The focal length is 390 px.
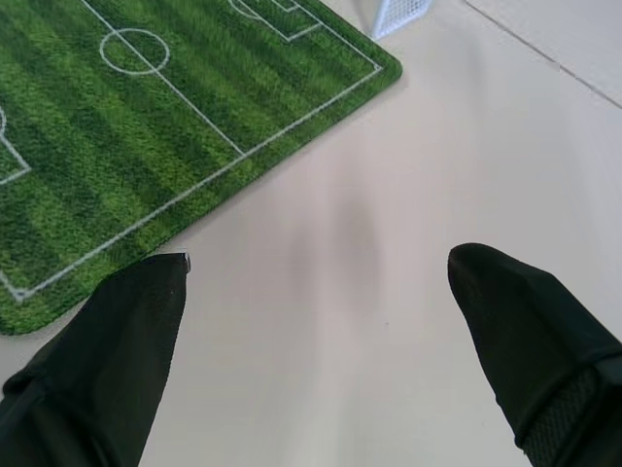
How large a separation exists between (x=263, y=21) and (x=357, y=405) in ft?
0.74

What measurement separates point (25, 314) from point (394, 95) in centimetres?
21.0

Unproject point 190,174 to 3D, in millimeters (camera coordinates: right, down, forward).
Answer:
(-54, -27, 179)

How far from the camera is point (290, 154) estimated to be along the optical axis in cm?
19.5

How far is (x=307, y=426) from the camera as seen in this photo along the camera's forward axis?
0.448ft

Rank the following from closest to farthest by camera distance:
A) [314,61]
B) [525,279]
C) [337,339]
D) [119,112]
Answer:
[525,279]
[337,339]
[119,112]
[314,61]

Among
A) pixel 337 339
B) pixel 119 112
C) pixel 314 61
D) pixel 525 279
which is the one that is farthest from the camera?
pixel 314 61

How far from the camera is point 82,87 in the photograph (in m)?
0.20

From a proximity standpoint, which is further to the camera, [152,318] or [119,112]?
[119,112]

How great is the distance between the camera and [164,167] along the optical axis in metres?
0.18

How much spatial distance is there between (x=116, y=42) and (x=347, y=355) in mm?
208

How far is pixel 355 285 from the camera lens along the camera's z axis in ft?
0.55

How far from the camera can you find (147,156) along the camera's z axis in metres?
0.18

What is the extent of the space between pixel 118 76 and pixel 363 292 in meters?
0.17

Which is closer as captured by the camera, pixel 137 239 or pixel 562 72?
pixel 137 239

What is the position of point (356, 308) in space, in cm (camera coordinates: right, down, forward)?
(2.1, 3.2, 16.2)

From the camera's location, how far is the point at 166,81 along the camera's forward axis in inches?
8.09

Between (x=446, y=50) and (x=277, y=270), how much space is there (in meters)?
0.20

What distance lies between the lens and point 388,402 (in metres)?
0.14

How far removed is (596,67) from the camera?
10.98 inches

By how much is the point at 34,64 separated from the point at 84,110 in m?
0.04

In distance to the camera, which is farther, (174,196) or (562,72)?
(562,72)

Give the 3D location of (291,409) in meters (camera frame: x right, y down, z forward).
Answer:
(-0.005, 0.064, 0.138)
